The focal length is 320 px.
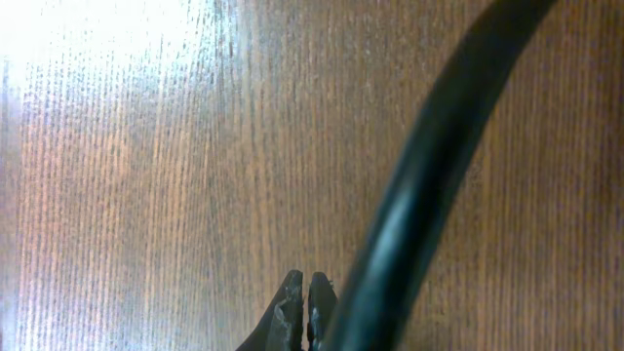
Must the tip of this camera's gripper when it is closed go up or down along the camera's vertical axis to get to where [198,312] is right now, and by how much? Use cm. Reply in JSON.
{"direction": "down", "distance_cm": 2.2}

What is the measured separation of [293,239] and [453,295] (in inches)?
2.42

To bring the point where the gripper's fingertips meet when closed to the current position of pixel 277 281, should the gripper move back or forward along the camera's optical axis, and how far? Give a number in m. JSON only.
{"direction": "forward", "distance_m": 0.028}

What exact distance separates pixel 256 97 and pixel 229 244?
5.9 cm

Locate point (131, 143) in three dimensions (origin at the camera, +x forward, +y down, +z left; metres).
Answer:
(0.133, -0.014, 0.077)

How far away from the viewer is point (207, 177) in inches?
5.02

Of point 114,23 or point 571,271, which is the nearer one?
point 571,271

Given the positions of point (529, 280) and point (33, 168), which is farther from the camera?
point (33, 168)

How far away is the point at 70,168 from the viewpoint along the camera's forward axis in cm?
13.7

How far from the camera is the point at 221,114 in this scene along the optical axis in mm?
127

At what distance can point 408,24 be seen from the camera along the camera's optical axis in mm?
116

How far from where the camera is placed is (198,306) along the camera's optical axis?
0.13 meters

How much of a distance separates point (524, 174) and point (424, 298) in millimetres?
56

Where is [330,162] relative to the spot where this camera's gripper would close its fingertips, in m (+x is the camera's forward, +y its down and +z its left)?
(0.025, -0.039, -0.007)

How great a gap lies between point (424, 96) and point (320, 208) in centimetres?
5.6

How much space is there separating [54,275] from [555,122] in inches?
8.25

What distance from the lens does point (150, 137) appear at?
0.13 m

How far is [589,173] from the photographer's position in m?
0.11

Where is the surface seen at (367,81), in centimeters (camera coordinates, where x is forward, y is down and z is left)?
(11.8, -3.5, -2.0)

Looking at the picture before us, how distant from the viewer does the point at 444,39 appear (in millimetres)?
114

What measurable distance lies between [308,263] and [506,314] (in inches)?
2.84

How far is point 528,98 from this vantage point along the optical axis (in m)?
0.11

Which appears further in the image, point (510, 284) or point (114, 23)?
point (114, 23)

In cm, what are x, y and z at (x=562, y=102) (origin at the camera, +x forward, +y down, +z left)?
(10.8, -2.5, -8.6)

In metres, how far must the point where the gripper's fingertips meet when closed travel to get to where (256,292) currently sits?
0.04
